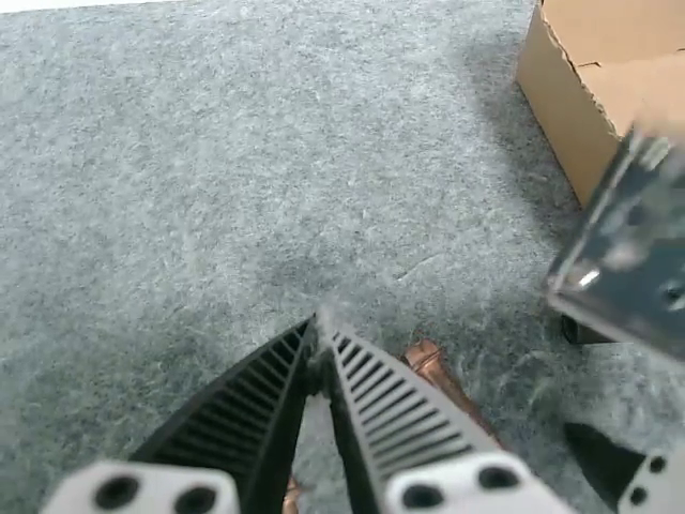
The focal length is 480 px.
Query: distance from camera to the copper bolt located at (430, 365)?
Options: 14 in | 24 in | 8 in | 42 in
Result: 8 in
Query: Check the photo: how much farther is pixel (165, 53) than pixel (419, 163)?
Options: 10 in | 5 in | 1 in | 2 in
Result: 2 in
Query: Next: pixel (34, 257) or pixel (181, 90), which is closer to the camera?
Options: pixel (34, 257) | pixel (181, 90)
Result: pixel (34, 257)
Query: depth from camera for pixel (164, 126)
Options: 4 in | 18 in | 11 in | 7 in
Result: 11 in
